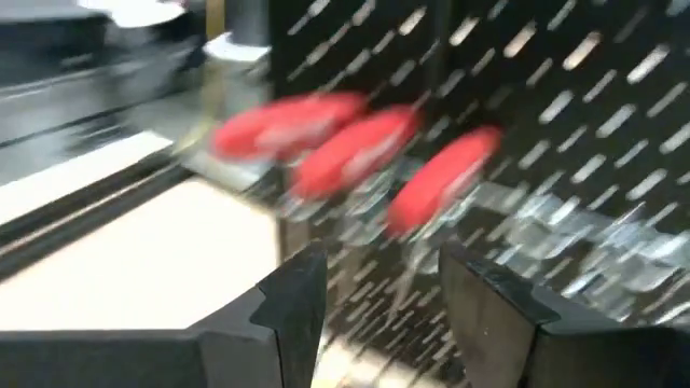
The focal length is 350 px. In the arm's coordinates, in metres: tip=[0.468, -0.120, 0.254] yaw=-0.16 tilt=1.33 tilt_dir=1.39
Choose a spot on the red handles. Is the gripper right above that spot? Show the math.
Red handles: at (361, 146)
Spot straight below the gripper: below the picture
Offset right in the picture ≈ -0.007 m
Offset up in the picture ≈ 0.062 m
Picture right, in the arm's axes = (cos(yaw), sin(yaw)) = (cos(-0.16), sin(-0.16)) = (0.987, -0.159)
Picture up, in the arm's axes = (-sin(yaw), cos(yaw)) = (0.159, 0.987)
Move = offset right × picture right + offset up × picture up = -0.007 × (0.987, -0.159) + 0.062 × (0.159, 0.987) = (0.003, 0.062) m
Goal = tip + move = (0.468, -0.120) + (0.003, 0.062) = (0.471, -0.058) m
Length of the move = √(0.003² + 0.062²) = 0.062 m
Lined up (within 0.02 m)? 0.062 ≥ 0.02, so no
